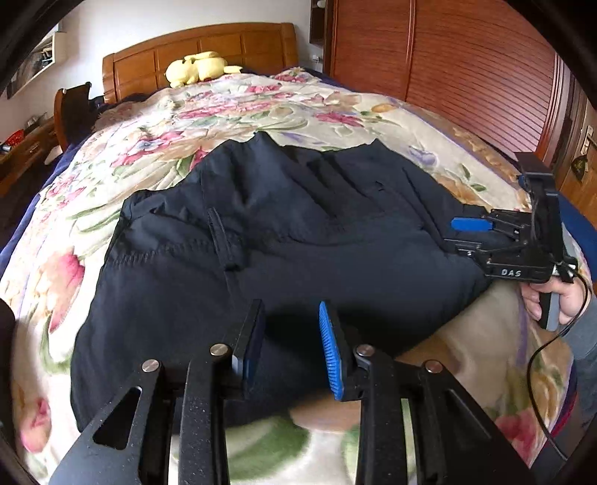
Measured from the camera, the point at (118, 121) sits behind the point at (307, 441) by 25.1 inches.
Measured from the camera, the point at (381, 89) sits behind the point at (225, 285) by 28.1 inches.
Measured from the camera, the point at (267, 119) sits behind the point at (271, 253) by 12.4 inches.
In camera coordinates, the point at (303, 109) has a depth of 22.2 inches.
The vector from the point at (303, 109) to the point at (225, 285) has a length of 23.2 inches.
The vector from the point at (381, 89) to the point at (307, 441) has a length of 50.1 inches.
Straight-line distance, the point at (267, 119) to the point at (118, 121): 34.8 inches.
